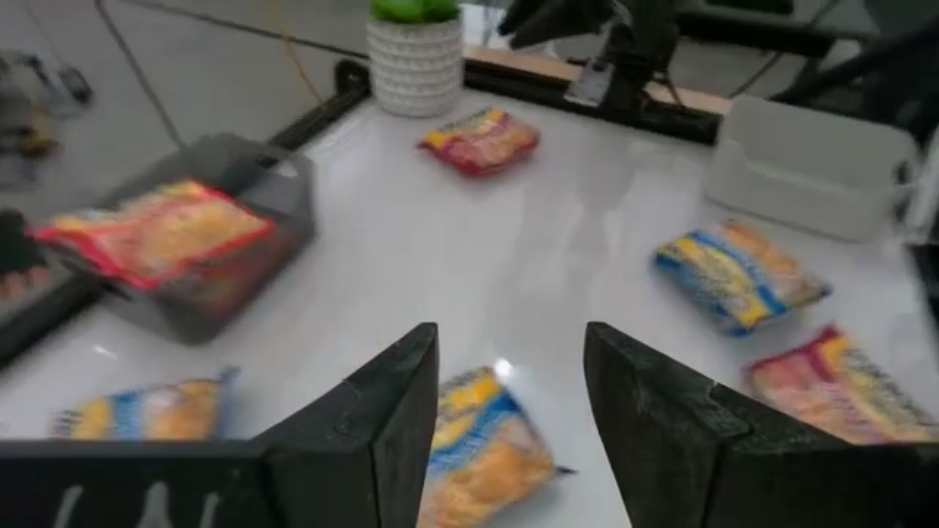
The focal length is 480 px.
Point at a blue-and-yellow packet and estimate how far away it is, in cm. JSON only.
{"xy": [728, 266], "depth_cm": 45.4}
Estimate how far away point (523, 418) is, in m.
0.339
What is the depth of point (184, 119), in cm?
243.3
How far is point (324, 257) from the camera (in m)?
0.491
